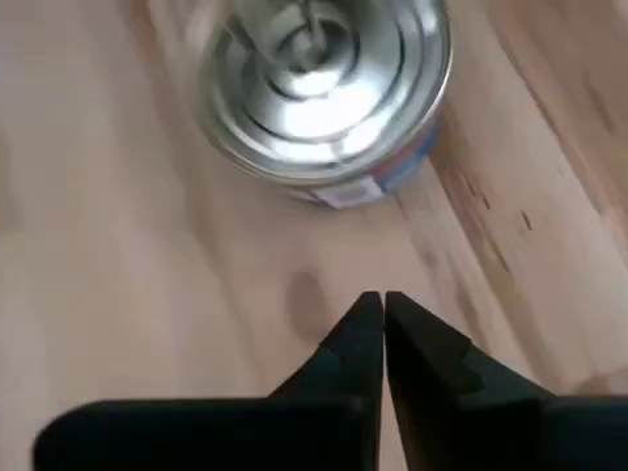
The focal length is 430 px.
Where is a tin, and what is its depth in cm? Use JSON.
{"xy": [326, 128], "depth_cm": 12.9}
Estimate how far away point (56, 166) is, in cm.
20.2
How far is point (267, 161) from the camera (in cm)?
13.1
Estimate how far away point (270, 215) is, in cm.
17.4
